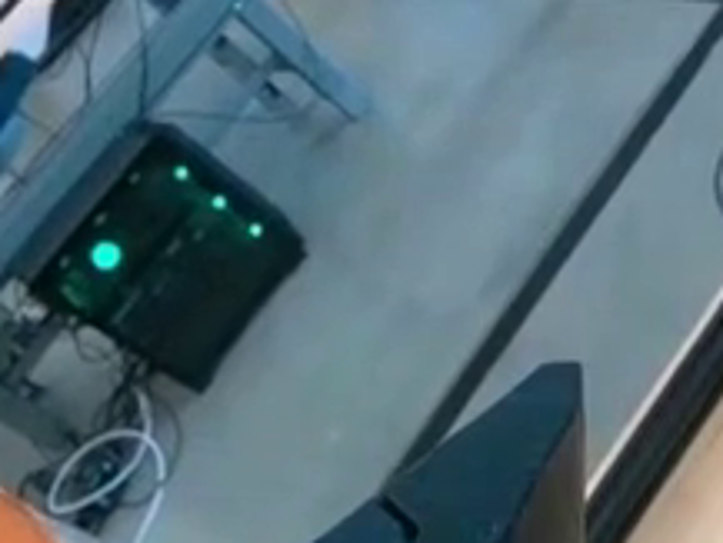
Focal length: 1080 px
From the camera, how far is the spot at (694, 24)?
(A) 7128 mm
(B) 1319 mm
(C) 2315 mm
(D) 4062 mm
C
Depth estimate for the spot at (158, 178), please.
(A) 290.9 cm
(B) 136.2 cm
A
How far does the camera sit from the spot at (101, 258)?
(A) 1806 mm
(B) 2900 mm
B
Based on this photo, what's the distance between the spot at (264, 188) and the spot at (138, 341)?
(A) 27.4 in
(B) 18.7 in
A
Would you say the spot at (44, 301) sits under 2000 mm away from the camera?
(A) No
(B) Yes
A
